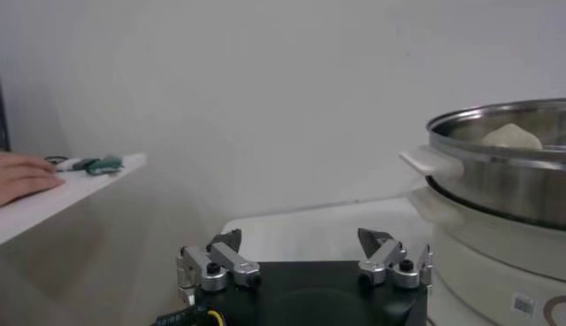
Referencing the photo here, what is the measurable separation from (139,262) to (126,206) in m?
0.163

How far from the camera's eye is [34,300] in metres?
0.813

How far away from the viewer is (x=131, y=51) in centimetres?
61.6

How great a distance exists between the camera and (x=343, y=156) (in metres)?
0.678

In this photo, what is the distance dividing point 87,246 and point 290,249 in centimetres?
57.4

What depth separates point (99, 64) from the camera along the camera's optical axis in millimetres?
625

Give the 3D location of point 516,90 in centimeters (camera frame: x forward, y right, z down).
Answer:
(62.7, 50.4, -16.3)

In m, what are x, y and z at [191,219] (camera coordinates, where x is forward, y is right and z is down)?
(0.733, -0.238, 0.135)

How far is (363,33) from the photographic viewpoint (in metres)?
0.598

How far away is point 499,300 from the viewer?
0.313m

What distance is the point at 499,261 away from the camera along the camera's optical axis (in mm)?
306

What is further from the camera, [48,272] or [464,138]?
[48,272]

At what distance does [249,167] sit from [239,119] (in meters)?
0.117

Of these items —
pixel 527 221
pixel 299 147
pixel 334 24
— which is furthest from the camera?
pixel 299 147

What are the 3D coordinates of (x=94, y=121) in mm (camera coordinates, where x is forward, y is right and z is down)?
(662, -441, -101)

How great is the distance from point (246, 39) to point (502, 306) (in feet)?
1.968

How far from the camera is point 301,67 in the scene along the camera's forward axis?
0.620 meters

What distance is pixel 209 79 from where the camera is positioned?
0.631 m

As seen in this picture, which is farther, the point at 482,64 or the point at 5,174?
the point at 482,64

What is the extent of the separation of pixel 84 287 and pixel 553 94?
1256 mm

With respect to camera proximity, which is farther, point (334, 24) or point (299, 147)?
point (299, 147)

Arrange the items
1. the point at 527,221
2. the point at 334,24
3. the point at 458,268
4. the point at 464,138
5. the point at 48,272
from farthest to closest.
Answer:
the point at 48,272
the point at 334,24
the point at 464,138
the point at 458,268
the point at 527,221

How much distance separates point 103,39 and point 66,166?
0.279m
